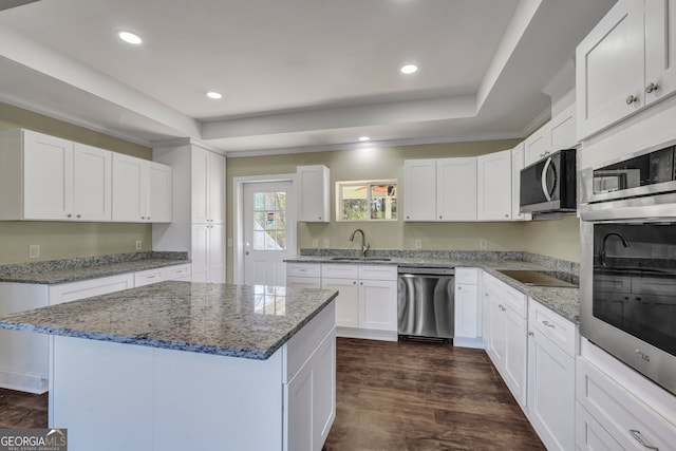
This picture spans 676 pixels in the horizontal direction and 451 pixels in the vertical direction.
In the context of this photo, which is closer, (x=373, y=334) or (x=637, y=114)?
(x=637, y=114)

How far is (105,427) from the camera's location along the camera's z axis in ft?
4.26

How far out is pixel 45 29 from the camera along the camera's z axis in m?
2.04

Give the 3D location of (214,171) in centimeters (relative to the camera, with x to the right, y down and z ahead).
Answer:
(-181, -79, 434)

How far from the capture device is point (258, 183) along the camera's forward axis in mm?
4559

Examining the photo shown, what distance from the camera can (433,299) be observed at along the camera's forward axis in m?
3.29

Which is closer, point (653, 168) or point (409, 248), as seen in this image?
point (653, 168)

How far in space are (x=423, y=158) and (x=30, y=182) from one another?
3948 mm

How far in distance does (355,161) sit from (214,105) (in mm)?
1876

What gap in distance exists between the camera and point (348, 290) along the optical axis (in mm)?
3539

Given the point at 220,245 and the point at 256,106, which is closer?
the point at 256,106

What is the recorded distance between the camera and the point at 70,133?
3105 mm

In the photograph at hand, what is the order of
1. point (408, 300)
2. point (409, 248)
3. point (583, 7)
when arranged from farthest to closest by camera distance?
point (409, 248)
point (408, 300)
point (583, 7)

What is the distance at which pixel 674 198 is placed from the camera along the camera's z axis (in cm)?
86

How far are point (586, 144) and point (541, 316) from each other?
1.01 metres

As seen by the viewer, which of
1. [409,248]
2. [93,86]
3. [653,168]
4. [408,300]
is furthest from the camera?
[409,248]

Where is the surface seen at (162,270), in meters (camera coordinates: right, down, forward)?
(-2.04, 0.53, 3.43)

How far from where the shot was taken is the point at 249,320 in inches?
51.5

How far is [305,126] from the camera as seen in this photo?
3514 millimetres

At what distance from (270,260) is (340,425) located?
2.87 metres

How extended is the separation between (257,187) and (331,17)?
3.00 metres

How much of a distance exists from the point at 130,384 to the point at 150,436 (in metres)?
0.23

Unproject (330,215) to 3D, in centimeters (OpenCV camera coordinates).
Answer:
(-11, -14, 421)
